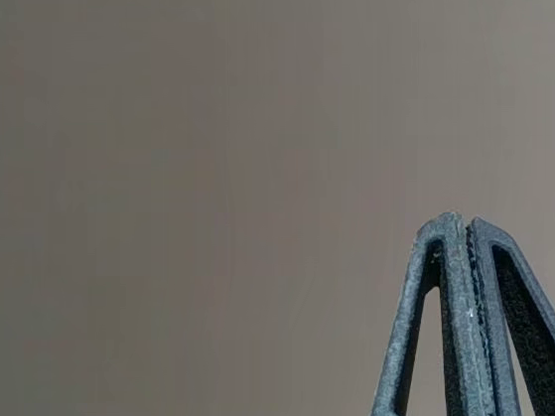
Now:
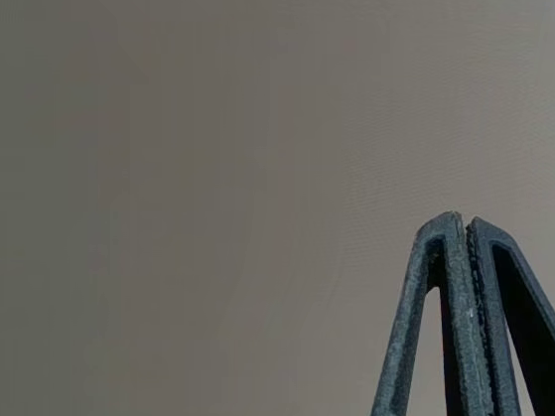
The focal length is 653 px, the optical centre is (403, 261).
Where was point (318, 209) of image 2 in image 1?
[267, 323]
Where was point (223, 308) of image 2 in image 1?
[198, 398]
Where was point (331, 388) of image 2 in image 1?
out of view
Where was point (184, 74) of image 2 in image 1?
[129, 215]
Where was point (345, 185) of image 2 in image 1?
[287, 304]
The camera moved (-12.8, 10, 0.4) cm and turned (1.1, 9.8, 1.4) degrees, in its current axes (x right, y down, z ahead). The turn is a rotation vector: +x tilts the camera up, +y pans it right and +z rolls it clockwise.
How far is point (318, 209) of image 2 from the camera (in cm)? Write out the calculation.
Match in image 1: (267, 323)
Lens distortion: small
Corrected for the turn = (267, 323) rotated by (-1.1, -9.8, -1.4) degrees = (146, 344)
Shift in x = 146 − 318 = -172 px
Pixels from centre = 146 − 403 = -257 px
Depth = (focal length × move right − pixels from centre × move ahead) / shift = (653 × (-12.8) − (-257) × 0.4) / (-172) = (-8358.4 − (-102.8)) / (-172) = -8255.6 / (-172) = 48.0 cm
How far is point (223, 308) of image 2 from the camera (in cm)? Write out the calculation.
Match in image 1: (198, 398)
Lens distortion: small
Corrected for the turn = (198, 398) rotated by (-1.1, -9.8, -1.4) degrees = (70, 428)
Shift in x = 70 − 223 = -153 px
Pixels from centre = 70 − 403 = -333 px
Depth = (focal length × move right − pixels from centre × move ahead) / shift = (653 × (-12.8) − (-333) × 0.4) / (-153) = (-8358.4 − (-133.2)) / (-153) = -8225.2 / (-153) = 53.8 cm
